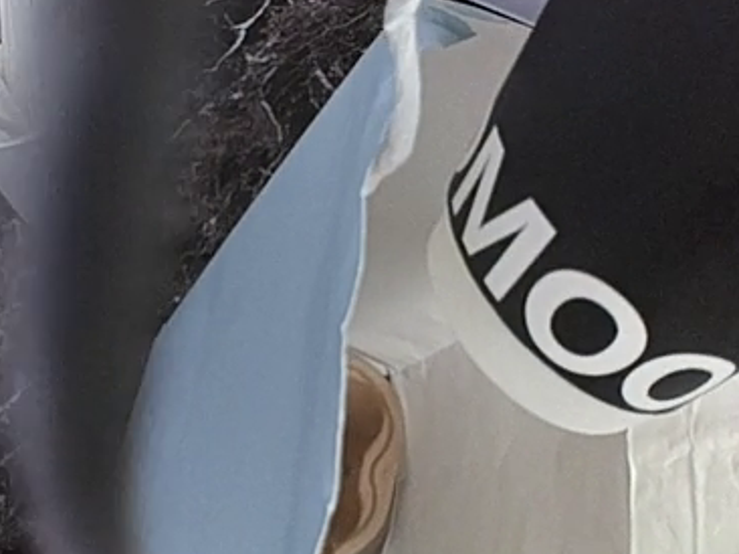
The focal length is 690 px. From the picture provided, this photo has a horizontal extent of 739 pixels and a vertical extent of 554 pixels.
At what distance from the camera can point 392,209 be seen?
267 millimetres

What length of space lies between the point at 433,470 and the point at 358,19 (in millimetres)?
390

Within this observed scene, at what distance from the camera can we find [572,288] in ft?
0.33

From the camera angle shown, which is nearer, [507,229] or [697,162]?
[697,162]

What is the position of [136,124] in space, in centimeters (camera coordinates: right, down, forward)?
(-16.6, -11.0, 46.8)

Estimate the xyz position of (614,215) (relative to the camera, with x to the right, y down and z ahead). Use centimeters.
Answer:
(3.3, -0.8, 9.0)

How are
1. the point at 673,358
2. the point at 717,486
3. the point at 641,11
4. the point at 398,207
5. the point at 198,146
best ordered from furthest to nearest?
1. the point at 198,146
2. the point at 398,207
3. the point at 717,486
4. the point at 673,358
5. the point at 641,11

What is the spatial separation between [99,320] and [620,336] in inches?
13.93

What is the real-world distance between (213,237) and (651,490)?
0.32 m

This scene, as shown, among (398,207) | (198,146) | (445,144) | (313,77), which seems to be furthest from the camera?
(313,77)

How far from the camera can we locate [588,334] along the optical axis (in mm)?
102

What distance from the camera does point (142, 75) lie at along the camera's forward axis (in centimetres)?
48.6

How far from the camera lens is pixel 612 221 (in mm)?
91

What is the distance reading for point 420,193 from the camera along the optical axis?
257mm

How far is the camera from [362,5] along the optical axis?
56.2cm

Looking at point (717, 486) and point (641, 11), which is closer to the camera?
point (641, 11)

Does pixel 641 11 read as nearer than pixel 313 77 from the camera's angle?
Yes

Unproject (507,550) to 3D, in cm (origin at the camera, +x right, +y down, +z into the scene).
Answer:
(5.5, 10.5, 25.2)

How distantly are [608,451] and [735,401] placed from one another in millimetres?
52

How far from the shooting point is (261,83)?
19.90 inches

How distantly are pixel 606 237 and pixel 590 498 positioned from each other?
0.15 m

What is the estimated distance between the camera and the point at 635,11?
7.8 centimetres

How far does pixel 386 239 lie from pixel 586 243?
0.632ft
